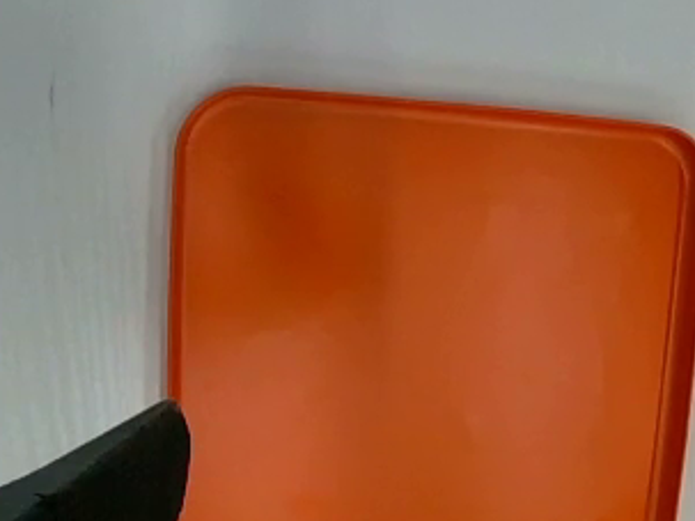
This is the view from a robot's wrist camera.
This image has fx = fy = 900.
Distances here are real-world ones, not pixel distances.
- Tell me the distance between the spot at pixel [356, 487] and the spot at pixel [49, 391].
- about 10.2 centimeters
- Now determine: the spot at pixel [567, 313] or the spot at pixel [90, 49], which is farther from the camera?
- the spot at pixel [567, 313]
- Is the camera more than 66 centimeters away from the spot at pixel [127, 70]?
- nope
